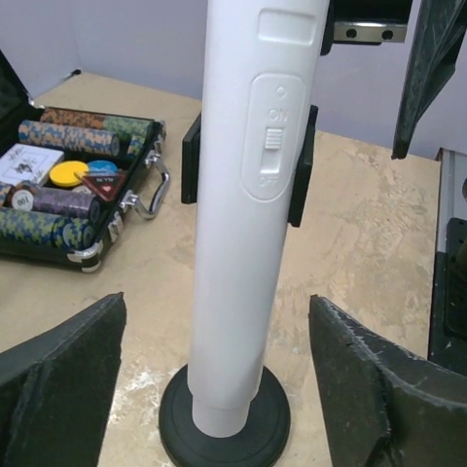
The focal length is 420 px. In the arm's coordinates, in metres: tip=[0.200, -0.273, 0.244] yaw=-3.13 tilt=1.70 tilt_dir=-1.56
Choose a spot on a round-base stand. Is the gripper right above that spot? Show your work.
Round-base stand: at (251, 448)
Going straight down, the gripper lands at: (216, 324)
Error right in the image ≈ 0.028 m
Error up in the image ≈ 0.042 m (measured parallel to the ground, though from here the point appears below the landing spot)
Image right, in the arm's axes = (cos(yaw), sin(yaw)) = (cos(-3.13), sin(-3.13)) = (-1.000, -0.012)
Image up, in the arm's axes = (-sin(yaw), cos(yaw)) = (0.012, -1.000)
Move = error right * image right + error up * image up = 0.028 * (-1.000, -0.012) + 0.042 * (0.012, -1.000) = (-0.027, -0.042) m
Target = tip + move = (0.200, -0.273) + (-0.027, -0.042) = (0.173, -0.315) m
Distance to move = sqrt((-0.027)^2 + (-0.042)^2) = 0.050 m
Lined up (within 0.02 m)? 0.050 >= 0.02, so no
